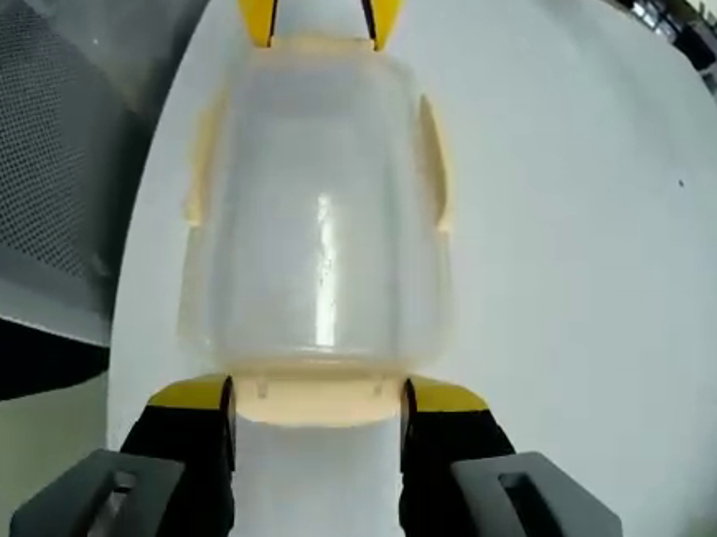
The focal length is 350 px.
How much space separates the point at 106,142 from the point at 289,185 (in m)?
0.160

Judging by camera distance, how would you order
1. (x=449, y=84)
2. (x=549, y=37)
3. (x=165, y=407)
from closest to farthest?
(x=165, y=407), (x=449, y=84), (x=549, y=37)

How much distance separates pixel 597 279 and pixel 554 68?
256 millimetres

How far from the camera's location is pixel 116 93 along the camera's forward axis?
212 mm

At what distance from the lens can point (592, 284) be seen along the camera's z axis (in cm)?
23.7

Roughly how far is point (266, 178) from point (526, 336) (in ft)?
0.662

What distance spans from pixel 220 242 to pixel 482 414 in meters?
0.164

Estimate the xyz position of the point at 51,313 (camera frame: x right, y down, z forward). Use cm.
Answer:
(-16.9, 3.3, 13.9)

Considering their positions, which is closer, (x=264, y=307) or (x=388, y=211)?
(x=264, y=307)

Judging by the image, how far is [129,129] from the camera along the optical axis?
0.758 ft

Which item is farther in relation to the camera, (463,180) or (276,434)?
(463,180)

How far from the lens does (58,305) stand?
14.6 cm

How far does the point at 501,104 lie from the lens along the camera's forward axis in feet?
0.911

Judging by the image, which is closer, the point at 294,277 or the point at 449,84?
the point at 294,277

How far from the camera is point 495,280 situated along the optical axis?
0.737 ft

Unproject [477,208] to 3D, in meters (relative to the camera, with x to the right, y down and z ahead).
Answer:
(0.086, -0.041, 0.239)

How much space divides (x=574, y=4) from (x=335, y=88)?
59.5 centimetres

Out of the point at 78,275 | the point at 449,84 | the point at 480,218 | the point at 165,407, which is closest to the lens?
the point at 165,407

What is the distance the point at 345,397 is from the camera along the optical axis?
0.123 metres

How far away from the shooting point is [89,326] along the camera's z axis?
0.549 feet

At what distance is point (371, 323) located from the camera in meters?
0.189

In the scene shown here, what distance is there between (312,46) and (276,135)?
6.6 cm

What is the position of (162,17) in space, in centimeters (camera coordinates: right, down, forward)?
(-19.3, -25.2, 24.3)
